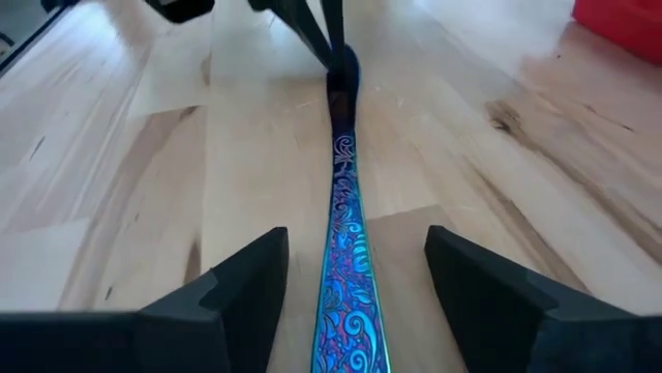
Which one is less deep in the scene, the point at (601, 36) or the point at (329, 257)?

the point at (329, 257)

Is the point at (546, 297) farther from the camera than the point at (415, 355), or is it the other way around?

the point at (415, 355)

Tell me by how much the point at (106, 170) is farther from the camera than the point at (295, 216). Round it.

3 centimetres

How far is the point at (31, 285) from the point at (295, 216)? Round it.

10 centimetres

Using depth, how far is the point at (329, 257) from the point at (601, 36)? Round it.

22 centimetres

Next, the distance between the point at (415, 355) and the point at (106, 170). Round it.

16 centimetres

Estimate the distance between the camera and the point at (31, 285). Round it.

12 centimetres

